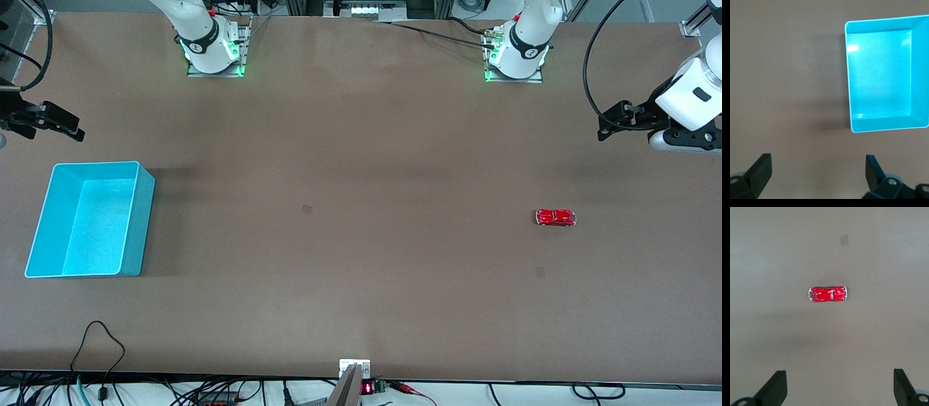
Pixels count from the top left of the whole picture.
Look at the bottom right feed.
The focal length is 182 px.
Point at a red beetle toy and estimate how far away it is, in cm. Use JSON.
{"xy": [828, 294], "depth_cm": 53.8}
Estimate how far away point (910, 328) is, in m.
0.575
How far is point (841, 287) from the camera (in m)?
0.539
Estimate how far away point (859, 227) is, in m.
0.520
